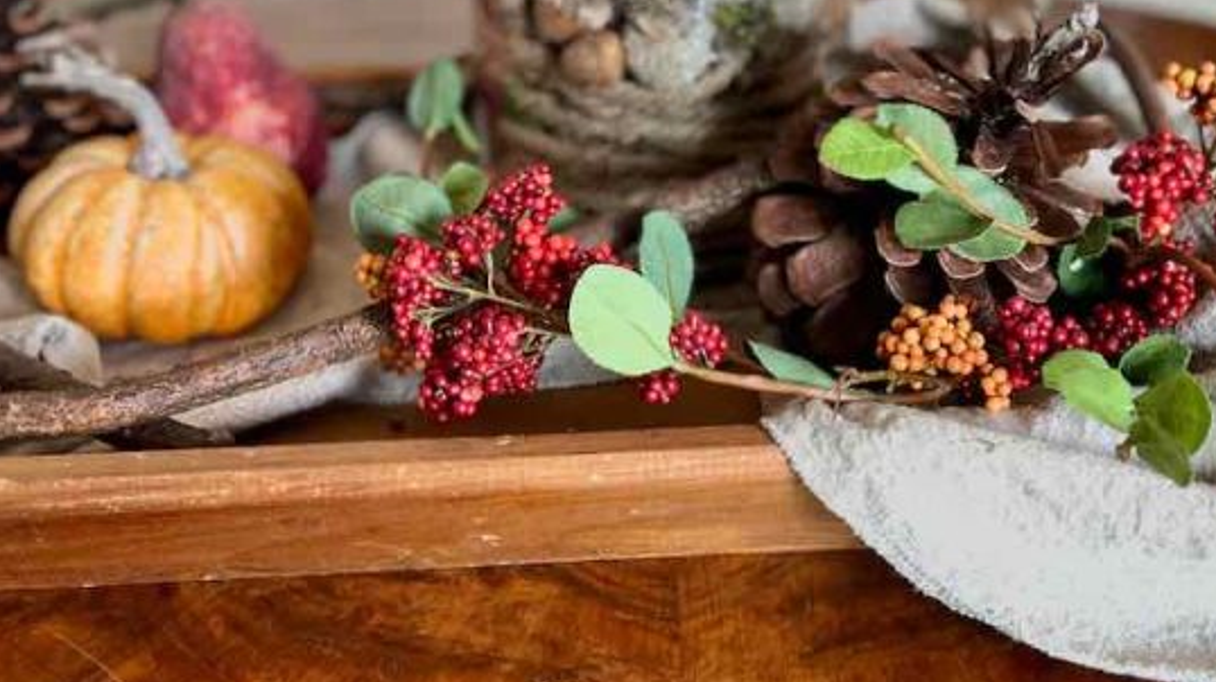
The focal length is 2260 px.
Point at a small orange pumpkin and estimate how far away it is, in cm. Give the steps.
Pixel: (159, 226)
Edge pixels: (21, 193), (306, 263)
Span in pixels = sqrt((306 - 21)**2 + (263 - 193)**2) = 293 px
Actual span ~ 8.9 cm
Distance = focal length * actual span / span in pixels = 2260 * 8.9 / 293 = 68.6 cm
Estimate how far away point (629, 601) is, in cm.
56.5
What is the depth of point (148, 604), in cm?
56.6
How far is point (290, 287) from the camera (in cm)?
71.5
